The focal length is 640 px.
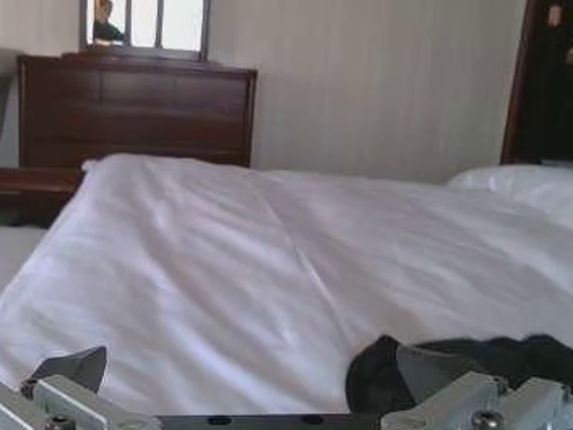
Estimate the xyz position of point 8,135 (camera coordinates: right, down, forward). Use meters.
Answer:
(-1.530, -0.439, 3.384)

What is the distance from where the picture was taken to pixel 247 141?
3.25 m

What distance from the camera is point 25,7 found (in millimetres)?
3339

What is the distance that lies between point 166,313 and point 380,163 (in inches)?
130.30

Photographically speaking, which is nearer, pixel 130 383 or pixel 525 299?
pixel 130 383

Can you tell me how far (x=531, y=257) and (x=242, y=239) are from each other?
0.47 metres

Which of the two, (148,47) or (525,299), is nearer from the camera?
(525,299)

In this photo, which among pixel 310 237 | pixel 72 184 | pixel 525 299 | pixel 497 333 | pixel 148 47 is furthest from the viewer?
pixel 148 47

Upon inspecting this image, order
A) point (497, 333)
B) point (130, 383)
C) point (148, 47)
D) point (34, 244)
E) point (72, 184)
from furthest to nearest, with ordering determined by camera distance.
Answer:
point (148, 47) → point (72, 184) → point (34, 244) → point (497, 333) → point (130, 383)

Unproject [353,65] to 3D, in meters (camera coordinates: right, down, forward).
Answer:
(0.376, -0.861, 3.746)

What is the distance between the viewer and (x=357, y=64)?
3748 millimetres

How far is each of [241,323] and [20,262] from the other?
2.708 ft

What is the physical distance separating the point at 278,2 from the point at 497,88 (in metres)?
1.40

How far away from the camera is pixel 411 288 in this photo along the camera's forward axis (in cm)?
88.3

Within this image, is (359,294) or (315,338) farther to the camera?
(359,294)

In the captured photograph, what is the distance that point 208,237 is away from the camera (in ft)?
3.35

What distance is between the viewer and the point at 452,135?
12.948 feet

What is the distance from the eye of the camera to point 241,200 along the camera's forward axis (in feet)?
4.19

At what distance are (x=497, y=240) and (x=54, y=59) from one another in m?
2.46

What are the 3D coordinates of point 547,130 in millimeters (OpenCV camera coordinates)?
(1492, -486, 3844)

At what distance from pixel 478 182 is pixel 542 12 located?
2279 mm

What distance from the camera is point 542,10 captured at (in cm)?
370.8

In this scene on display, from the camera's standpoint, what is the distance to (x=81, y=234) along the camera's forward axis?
100.1cm
